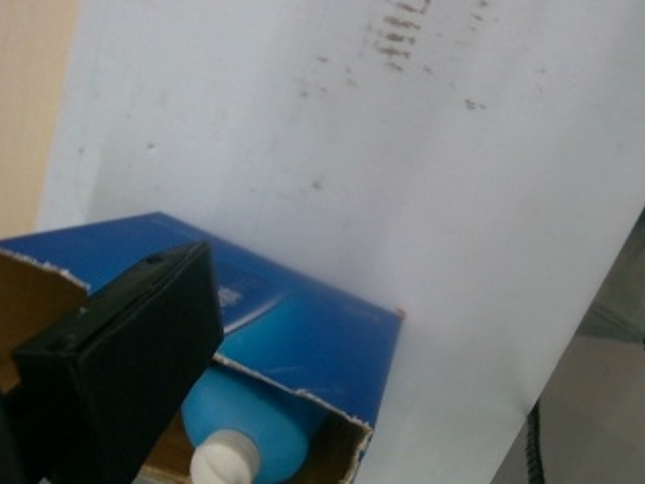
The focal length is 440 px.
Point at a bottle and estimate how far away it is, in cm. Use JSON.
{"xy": [250, 426], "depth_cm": 23.8}
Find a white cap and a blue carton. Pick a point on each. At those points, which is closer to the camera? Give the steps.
White cap: at (226, 458), depth: about 22.1 cm
Blue carton: at (309, 337), depth: about 29.7 cm
Comparison: 22.1 < 29.7
Closer: white cap
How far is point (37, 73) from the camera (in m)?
0.391
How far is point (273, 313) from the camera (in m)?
0.309
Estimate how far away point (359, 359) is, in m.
0.297
